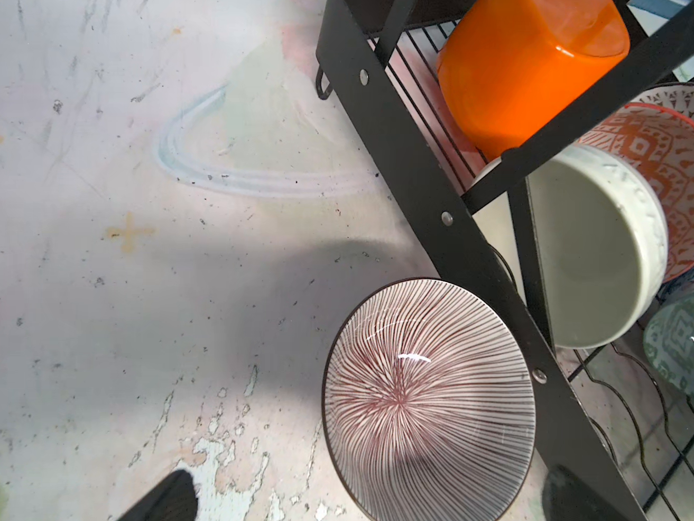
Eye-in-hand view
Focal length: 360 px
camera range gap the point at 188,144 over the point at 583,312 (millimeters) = 56
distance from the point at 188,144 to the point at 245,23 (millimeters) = 110
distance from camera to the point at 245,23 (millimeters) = 283
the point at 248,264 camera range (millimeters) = 225
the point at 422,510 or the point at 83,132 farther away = point at 83,132
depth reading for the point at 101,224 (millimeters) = 212
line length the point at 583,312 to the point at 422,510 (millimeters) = 127
